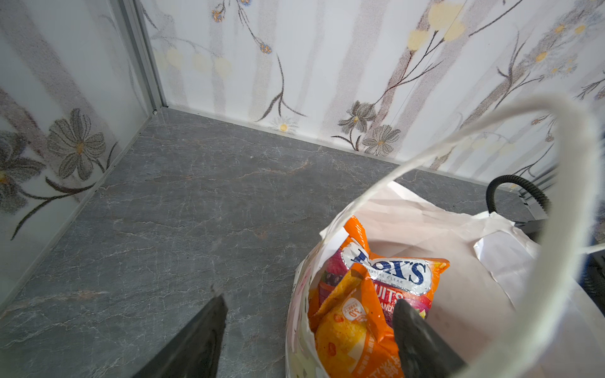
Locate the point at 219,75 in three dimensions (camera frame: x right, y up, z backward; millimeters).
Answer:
(-209, 242, -487)

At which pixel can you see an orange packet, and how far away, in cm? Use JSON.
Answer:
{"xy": [350, 340], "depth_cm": 15.2}

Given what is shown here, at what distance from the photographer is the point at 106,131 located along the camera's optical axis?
1.329 ft

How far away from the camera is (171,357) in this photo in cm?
6.1

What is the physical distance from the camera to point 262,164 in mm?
483

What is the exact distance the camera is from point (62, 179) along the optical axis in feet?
1.106

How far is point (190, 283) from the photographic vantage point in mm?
314

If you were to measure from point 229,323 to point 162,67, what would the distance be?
0.513 metres

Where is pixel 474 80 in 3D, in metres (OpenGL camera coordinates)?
(0.390, 0.237, -0.501)

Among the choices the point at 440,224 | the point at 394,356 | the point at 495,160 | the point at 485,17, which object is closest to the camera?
the point at 394,356

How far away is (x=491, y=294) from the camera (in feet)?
0.699

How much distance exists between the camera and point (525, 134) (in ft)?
1.999

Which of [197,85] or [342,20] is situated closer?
[342,20]

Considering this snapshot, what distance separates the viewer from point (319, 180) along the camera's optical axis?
50.4 centimetres

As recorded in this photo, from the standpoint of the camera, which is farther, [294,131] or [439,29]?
[294,131]

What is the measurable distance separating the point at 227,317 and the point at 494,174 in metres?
0.880

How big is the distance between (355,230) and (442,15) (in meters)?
0.457

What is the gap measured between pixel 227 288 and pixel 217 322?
271mm
